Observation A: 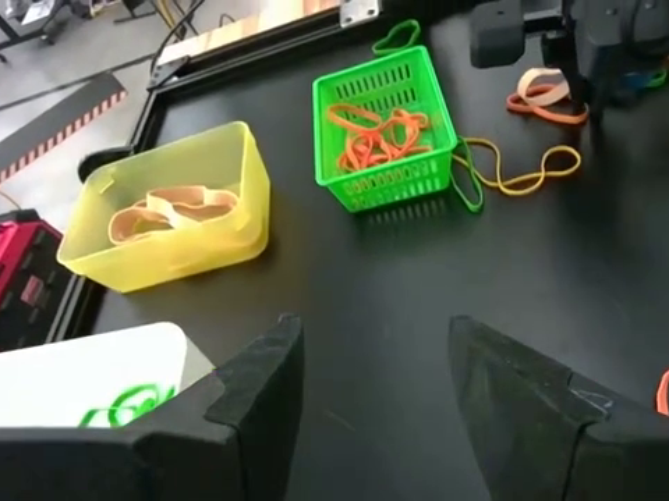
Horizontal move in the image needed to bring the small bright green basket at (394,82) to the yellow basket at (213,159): left.
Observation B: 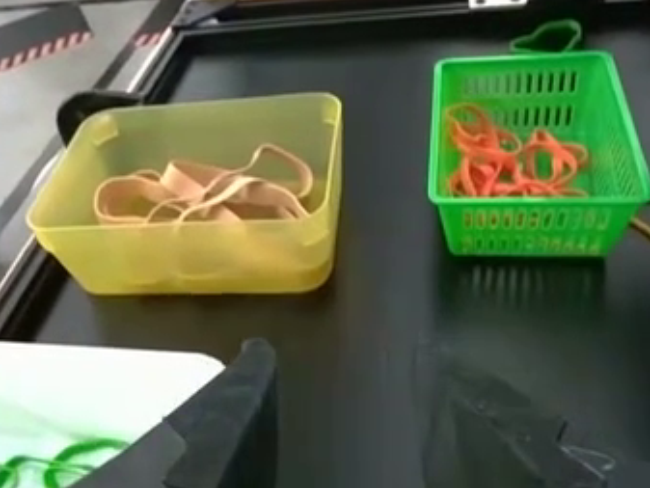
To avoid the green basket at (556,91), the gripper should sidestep left.
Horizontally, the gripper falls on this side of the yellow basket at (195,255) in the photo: right
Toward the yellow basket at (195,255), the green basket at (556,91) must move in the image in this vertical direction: down.
